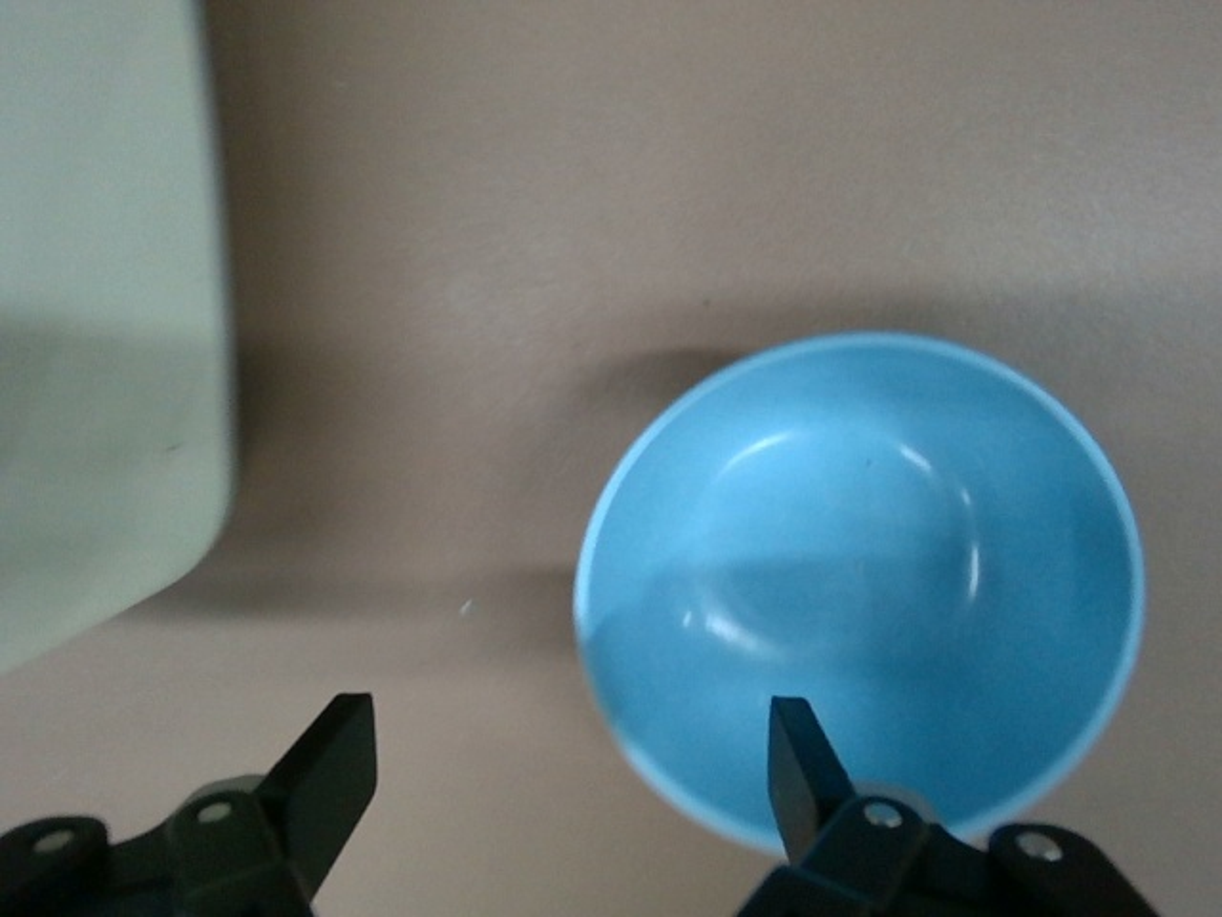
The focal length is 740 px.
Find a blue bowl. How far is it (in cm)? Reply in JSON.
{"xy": [867, 526], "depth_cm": 21.9}
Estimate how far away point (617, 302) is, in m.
0.217
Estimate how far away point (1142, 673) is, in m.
0.230
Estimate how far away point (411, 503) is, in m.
0.231
